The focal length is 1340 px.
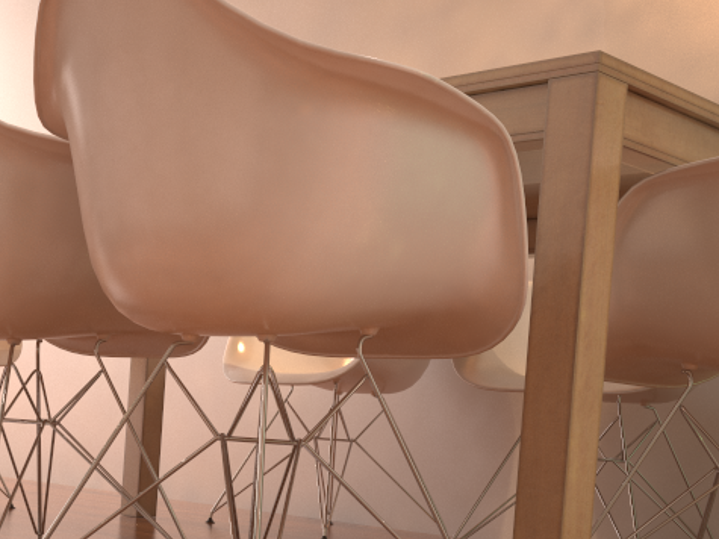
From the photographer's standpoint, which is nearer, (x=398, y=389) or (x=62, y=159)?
(x=62, y=159)

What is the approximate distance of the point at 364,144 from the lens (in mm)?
1668

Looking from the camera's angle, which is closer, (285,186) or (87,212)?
(285,186)

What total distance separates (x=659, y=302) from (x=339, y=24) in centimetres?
268

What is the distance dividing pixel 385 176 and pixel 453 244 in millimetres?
167

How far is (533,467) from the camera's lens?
183cm

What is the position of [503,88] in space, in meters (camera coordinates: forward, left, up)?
(1.97, -0.20, 0.25)

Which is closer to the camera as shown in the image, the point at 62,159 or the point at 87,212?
the point at 87,212

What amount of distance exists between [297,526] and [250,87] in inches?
98.8

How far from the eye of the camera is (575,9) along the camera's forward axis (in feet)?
13.1

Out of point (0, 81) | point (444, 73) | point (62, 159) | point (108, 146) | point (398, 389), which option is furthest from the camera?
point (0, 81)

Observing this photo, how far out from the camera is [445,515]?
13.2ft

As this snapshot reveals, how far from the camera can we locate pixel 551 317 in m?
1.85

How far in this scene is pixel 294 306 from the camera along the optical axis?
1.70m

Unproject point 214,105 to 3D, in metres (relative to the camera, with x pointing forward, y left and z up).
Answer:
(1.64, 0.18, 0.20)

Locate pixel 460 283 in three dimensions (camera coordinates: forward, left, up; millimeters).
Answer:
(1848, -135, -22)

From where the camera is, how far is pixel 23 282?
7.12 ft

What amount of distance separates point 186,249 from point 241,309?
0.33ft

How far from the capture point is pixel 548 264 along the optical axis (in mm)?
1869

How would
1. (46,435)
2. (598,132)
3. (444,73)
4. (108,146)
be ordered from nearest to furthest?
(108,146)
(598,132)
(444,73)
(46,435)

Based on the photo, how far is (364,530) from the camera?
3971 mm

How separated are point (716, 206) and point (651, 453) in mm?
1719

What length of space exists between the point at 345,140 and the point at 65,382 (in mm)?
3904
